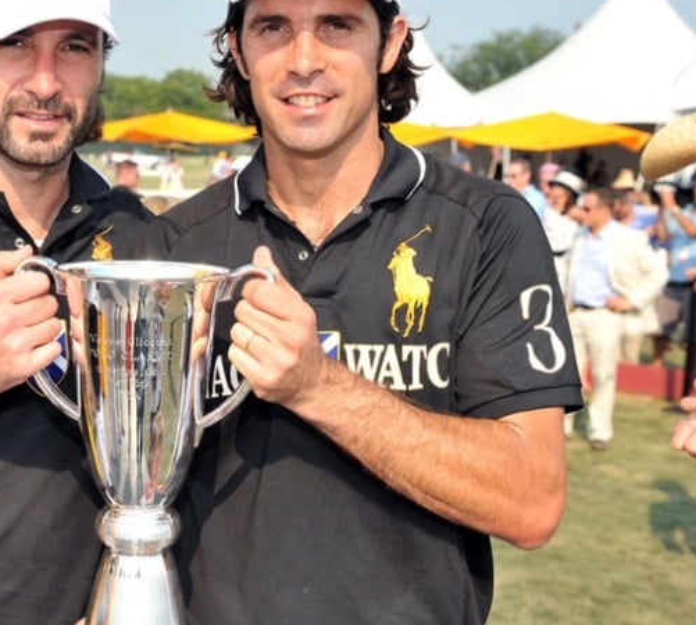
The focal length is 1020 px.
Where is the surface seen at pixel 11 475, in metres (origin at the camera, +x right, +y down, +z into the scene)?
(-0.68, 0.33, 2.08)

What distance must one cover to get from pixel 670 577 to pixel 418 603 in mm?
3844

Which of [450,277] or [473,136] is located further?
[473,136]

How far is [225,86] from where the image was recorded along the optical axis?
2.57 meters

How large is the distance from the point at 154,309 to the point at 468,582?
84 centimetres

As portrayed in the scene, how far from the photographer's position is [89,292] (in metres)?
1.64

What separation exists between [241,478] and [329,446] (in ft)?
0.59

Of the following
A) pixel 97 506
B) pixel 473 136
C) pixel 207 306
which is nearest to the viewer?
pixel 207 306

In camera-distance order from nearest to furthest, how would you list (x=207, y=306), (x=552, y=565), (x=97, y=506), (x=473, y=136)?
(x=207, y=306)
(x=97, y=506)
(x=552, y=565)
(x=473, y=136)

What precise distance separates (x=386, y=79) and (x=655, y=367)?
814 centimetres

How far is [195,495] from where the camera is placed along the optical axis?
6.50 feet

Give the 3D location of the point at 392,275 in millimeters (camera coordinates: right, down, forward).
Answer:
(84, -70, 1928)

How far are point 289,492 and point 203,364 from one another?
305mm

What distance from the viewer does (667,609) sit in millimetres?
4918

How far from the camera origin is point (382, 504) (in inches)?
75.3

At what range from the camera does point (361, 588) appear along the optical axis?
1901mm

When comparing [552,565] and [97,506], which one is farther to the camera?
[552,565]

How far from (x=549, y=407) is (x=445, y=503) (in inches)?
10.6

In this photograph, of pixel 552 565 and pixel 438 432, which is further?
pixel 552 565

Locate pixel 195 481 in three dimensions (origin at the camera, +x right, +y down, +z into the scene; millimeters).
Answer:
(-296, 327, 1979)

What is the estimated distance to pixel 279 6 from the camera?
197 centimetres

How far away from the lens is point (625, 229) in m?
8.17

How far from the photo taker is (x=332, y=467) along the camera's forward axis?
191 cm
